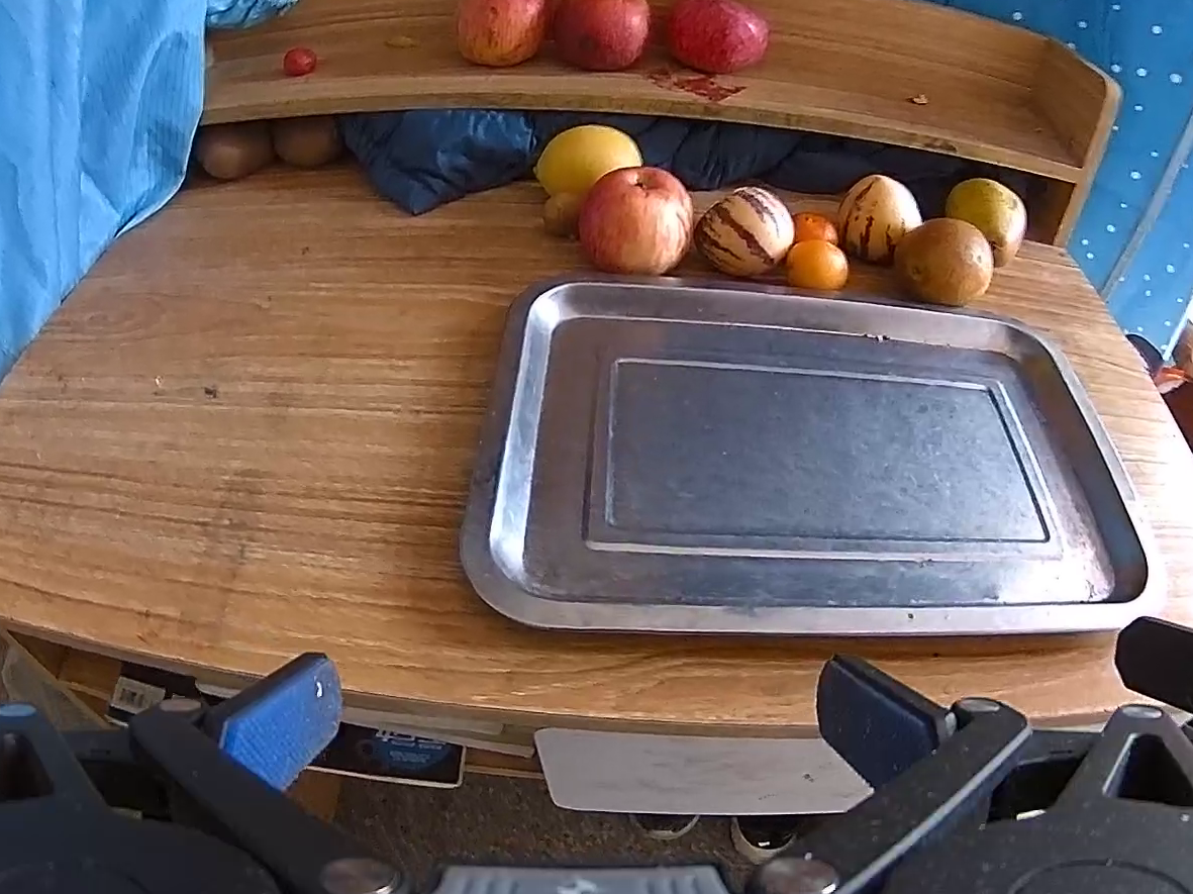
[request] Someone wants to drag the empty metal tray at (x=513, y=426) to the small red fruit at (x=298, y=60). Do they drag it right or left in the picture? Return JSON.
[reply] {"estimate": "left"}
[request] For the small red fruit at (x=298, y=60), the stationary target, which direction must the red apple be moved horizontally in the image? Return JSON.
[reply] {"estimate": "left"}
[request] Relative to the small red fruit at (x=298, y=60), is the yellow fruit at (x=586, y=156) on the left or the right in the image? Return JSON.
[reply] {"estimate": "right"}
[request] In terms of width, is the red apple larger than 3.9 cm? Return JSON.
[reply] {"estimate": true}
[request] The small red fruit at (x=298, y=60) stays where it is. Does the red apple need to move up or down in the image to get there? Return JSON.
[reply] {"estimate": "up"}
